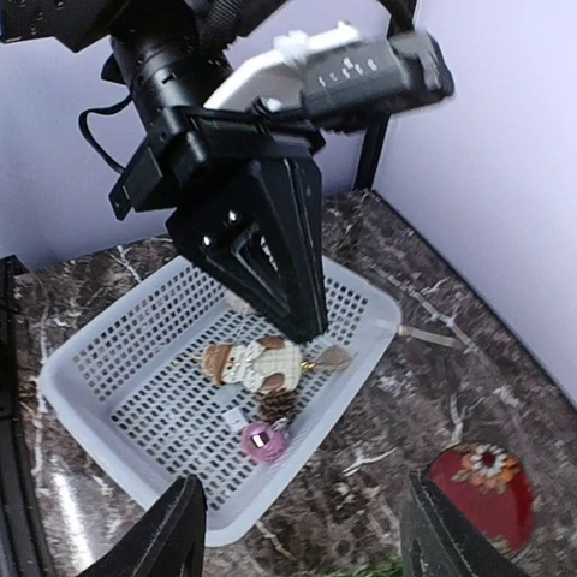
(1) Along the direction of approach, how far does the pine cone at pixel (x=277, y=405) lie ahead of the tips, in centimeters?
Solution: Around 28 centimeters.
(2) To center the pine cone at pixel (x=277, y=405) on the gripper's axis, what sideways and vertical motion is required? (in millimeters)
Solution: 28 millimeters left; 220 millimeters down.
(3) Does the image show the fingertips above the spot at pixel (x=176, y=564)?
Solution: Yes.
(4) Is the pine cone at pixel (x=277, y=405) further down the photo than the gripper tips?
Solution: No.
